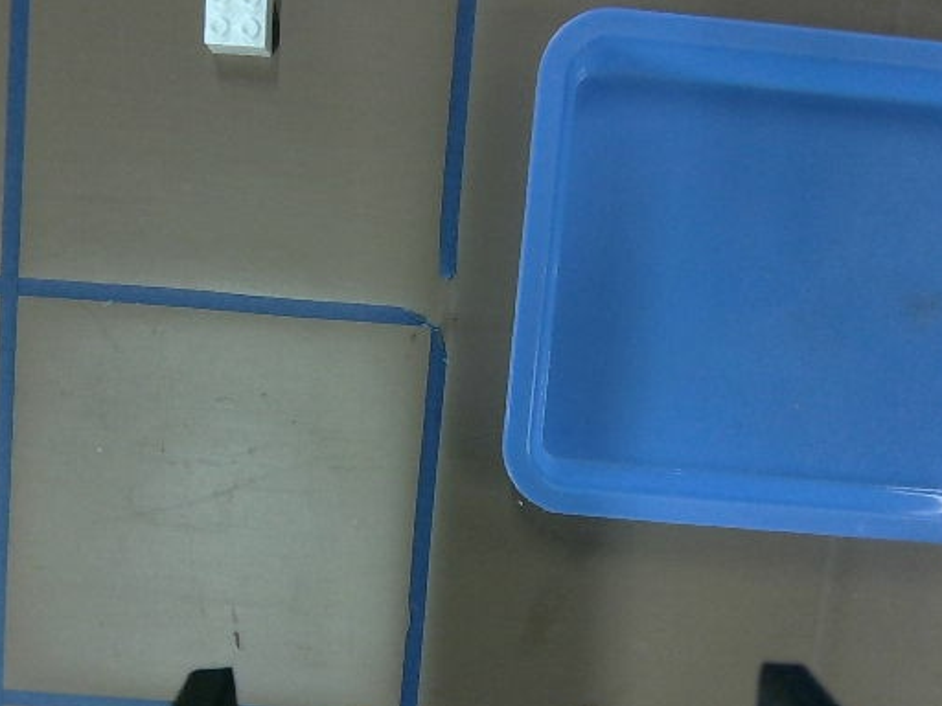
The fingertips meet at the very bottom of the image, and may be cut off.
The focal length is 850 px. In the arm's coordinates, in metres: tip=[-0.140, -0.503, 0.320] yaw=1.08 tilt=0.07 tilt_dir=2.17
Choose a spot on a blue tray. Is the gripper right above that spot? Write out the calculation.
Blue tray: at (768, 333)
Spot straight below the gripper: (444, 441)
Offset right in the image ~ 0.184 m
Offset up in the image ~ 0.056 m
Image right, in the arm's axes = (cos(yaw), sin(yaw)) = (cos(1.08), sin(1.08)) = (0.471, 0.882)
Image up, in the arm's axes = (-sin(yaw), cos(yaw)) = (-0.882, 0.471)
Move = offset right * image right + offset up * image up = 0.184 * (0.471, 0.882) + 0.056 * (-0.882, 0.471) = (0.037, 0.189) m
Goal = tip + move = (-0.140, -0.503) + (0.037, 0.189) = (-0.103, -0.314) m
Distance to move = sqrt(0.037**2 + 0.189**2) = 0.193 m
Lined up (within 0.02 m)? 0.193 >= 0.02, so no
